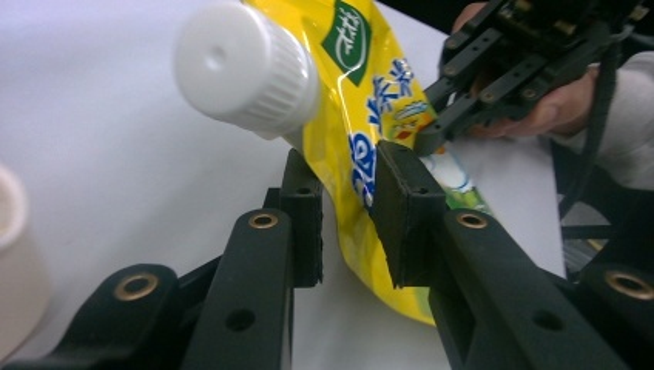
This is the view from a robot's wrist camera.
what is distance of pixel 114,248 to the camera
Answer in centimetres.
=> Its depth is about 13.8 centimetres.
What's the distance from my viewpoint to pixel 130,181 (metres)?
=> Estimated at 0.161 metres.
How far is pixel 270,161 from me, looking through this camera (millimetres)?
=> 200 millimetres, roughly.
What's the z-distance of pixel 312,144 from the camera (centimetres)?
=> It's 9.8 centimetres away.
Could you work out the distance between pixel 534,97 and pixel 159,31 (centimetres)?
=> Somewhere around 26.5 centimetres.
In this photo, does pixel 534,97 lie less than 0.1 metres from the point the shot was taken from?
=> Nope.
